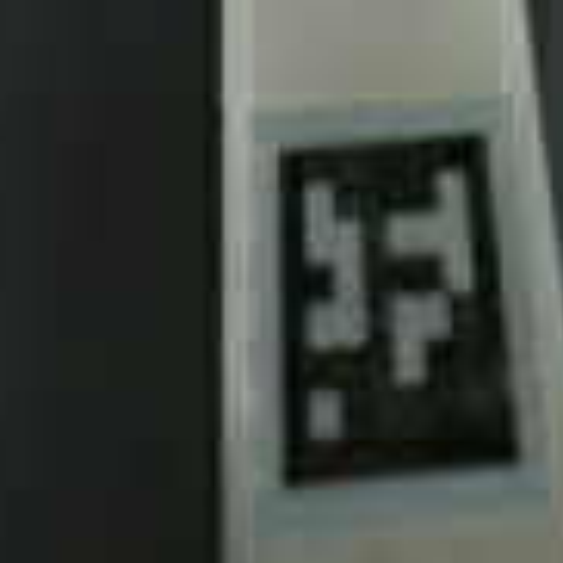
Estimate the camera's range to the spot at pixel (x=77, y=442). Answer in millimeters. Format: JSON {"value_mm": 329}
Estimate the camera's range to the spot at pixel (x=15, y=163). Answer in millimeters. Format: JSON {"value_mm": 265}
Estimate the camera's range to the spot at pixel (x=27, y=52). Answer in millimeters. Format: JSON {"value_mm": 246}
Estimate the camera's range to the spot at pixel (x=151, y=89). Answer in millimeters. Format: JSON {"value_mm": 253}
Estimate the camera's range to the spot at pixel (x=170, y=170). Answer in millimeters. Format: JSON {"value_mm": 267}
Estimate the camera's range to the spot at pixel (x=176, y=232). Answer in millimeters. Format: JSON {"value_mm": 280}
